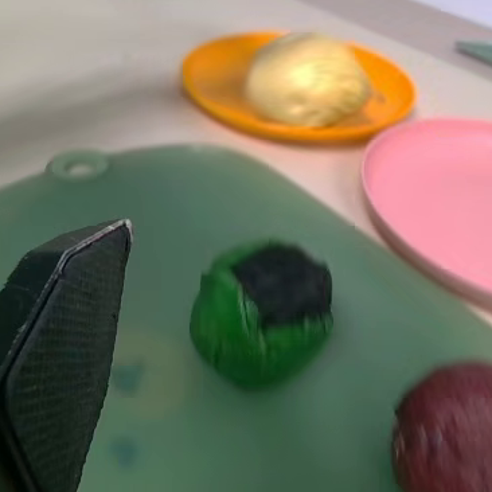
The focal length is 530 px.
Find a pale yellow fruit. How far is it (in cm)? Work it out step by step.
Pixel: (305, 79)
Edge pixels: (307, 34), (307, 125)
Size in the image = 125 - 34 = 91 px
Actual size ~ 6.6 cm
Depth = focal length * actual size / size in the image = 530 * 6.6 / 91 = 38.4 cm
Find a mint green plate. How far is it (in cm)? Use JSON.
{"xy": [330, 472], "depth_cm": 19.2}
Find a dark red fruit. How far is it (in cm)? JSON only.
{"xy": [488, 453], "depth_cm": 15.4}
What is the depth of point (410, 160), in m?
0.38
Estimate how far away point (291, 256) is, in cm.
21.2
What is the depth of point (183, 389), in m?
0.21
